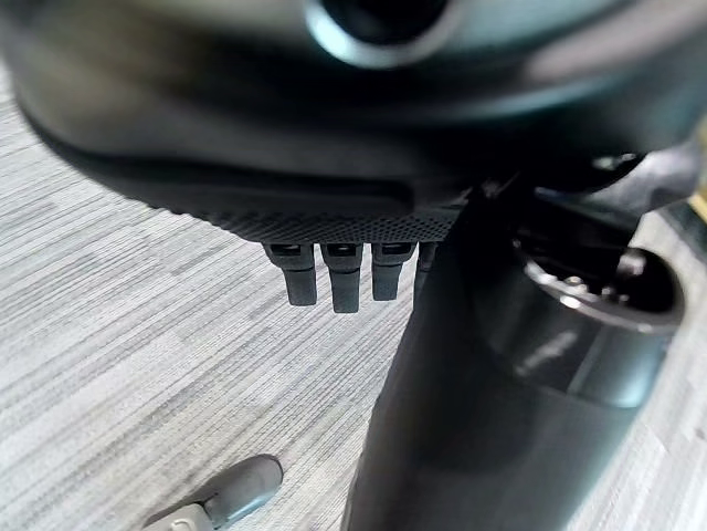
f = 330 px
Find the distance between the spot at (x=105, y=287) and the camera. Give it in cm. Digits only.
52.5
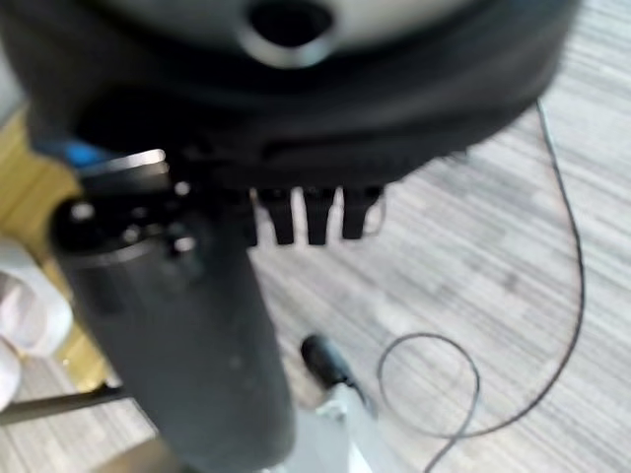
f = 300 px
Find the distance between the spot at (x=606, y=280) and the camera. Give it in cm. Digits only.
49.5
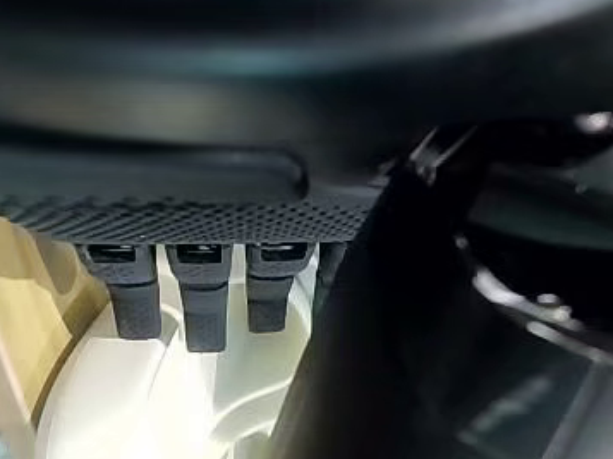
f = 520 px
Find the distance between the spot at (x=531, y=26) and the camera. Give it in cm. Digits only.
5.1
